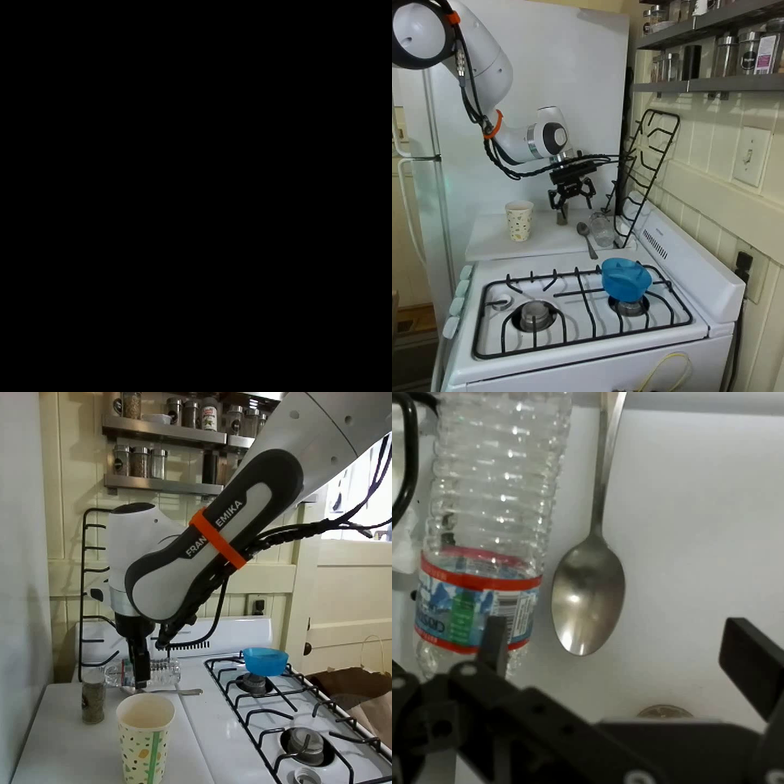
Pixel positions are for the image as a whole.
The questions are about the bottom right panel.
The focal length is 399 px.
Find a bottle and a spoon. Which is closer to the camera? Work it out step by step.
Bottle: pixel (500, 495), depth ≈ 19.2 cm
Spoon: pixel (590, 599), depth ≈ 22.1 cm
Compare the depths: 19.2 < 22.1
Answer: bottle
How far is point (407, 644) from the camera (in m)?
0.302
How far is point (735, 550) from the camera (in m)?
0.212
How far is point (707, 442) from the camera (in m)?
0.207
